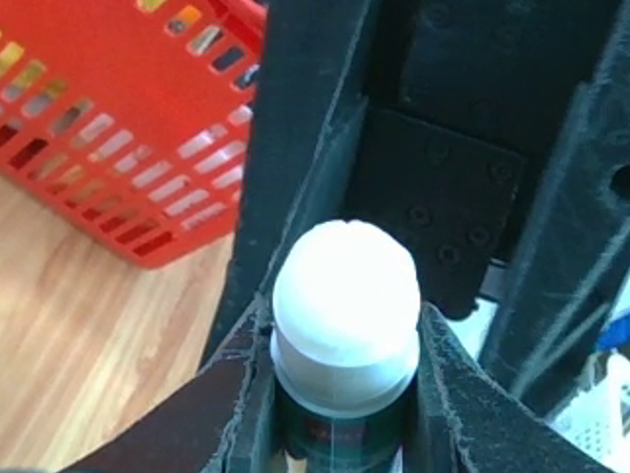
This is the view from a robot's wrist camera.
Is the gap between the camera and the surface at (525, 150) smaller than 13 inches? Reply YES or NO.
YES

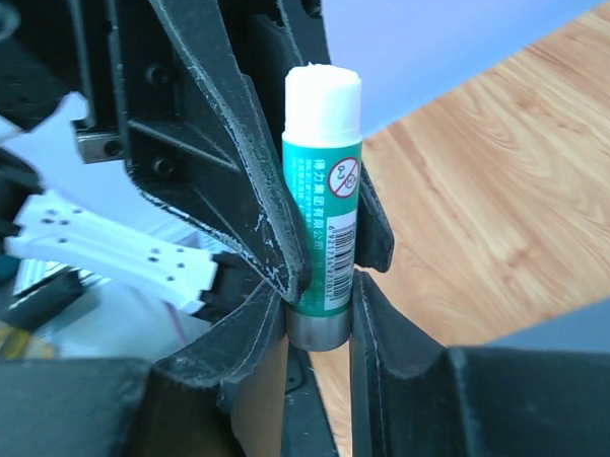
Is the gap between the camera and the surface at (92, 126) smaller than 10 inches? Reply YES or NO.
YES

